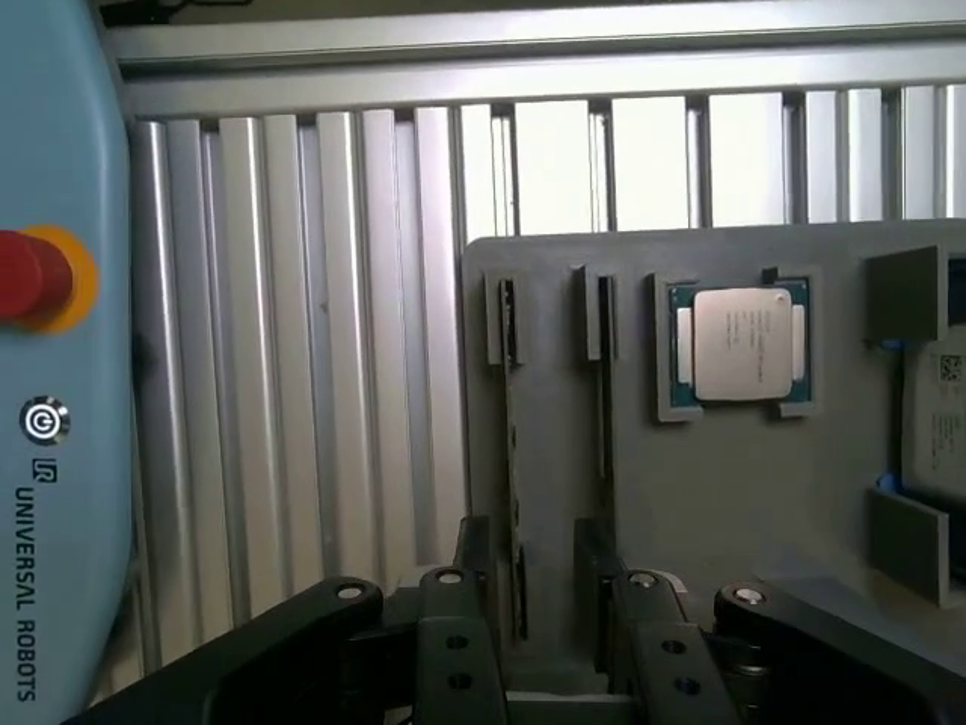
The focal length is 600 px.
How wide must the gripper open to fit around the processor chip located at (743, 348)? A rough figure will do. ~4 centimetres
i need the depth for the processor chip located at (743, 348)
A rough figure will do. ~22 centimetres
